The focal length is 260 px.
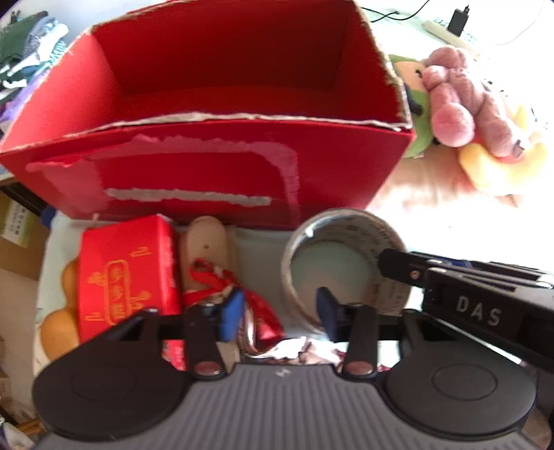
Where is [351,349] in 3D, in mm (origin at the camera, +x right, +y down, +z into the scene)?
(20, 35, 69)

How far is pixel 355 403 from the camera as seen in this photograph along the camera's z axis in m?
0.05

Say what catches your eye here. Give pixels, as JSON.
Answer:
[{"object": "small red gift box", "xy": [128, 273]}, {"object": "large open red cardboard box", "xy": [215, 166]}]

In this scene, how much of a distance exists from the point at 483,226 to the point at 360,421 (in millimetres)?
289

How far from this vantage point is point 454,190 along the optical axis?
24.5 cm

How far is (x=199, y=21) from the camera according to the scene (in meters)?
0.17

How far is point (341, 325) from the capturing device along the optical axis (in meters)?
0.10

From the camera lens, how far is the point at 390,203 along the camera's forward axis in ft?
0.77

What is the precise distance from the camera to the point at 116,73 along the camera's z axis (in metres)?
0.21

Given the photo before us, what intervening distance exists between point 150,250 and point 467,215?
0.31 metres

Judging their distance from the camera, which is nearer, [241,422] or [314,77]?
[241,422]

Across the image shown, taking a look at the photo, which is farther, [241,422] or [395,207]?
[395,207]

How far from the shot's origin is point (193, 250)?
17.6 cm

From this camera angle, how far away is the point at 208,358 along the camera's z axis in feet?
0.21

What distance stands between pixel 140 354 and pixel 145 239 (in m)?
0.12

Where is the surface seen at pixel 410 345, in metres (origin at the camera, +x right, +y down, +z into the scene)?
(0.040, 0.037, 0.069)

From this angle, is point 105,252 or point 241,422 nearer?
point 241,422

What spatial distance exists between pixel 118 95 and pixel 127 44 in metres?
0.07
